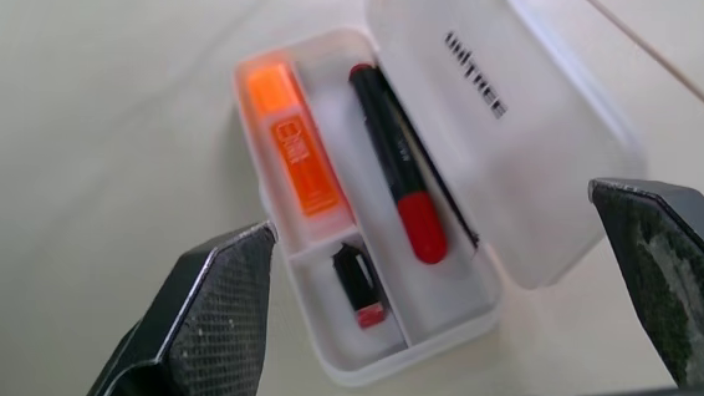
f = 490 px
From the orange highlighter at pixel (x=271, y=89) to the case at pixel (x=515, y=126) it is 0.143 m.
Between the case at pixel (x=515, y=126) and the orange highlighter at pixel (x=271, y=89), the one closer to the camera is the case.
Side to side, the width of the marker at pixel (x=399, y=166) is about 0.017 m.
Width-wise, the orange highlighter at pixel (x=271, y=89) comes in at 0.021 m.
